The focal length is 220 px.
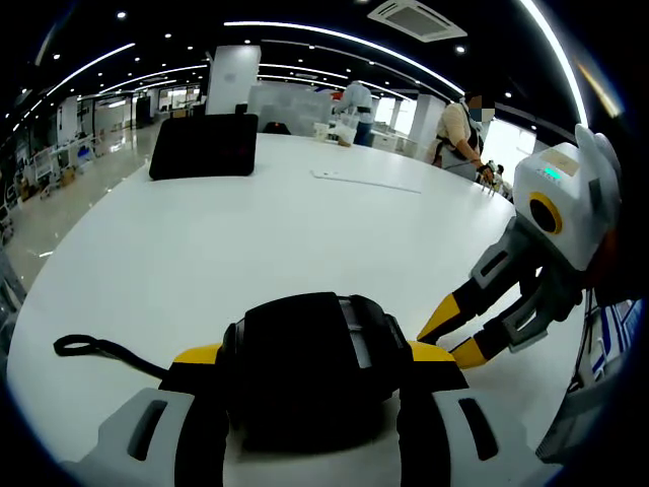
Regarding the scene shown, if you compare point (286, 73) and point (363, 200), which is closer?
point (363, 200)

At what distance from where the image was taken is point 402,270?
0.802 ft

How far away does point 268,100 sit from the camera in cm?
91.3

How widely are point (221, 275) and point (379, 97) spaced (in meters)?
6.83

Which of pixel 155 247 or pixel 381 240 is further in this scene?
pixel 381 240

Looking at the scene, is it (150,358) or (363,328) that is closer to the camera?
(363,328)

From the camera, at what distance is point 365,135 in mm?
2778

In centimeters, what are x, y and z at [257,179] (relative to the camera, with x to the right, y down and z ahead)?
(-12.1, -13.2, 38.8)

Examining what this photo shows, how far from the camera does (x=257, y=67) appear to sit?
3.70 metres

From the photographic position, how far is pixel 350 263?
0.24 m

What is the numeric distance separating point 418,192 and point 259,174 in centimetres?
41.6

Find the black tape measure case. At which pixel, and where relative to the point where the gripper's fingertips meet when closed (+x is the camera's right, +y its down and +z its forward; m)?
(309, 376), offset (-0.007, -0.017, -0.055)

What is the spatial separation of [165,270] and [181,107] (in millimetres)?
6149

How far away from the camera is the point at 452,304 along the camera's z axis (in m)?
0.14

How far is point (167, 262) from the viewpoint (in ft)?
0.60

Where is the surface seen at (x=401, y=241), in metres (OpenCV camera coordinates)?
(0.118, -0.008, 0.298)

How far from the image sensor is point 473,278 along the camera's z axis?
14.0 centimetres

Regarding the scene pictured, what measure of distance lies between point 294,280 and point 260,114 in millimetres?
1061
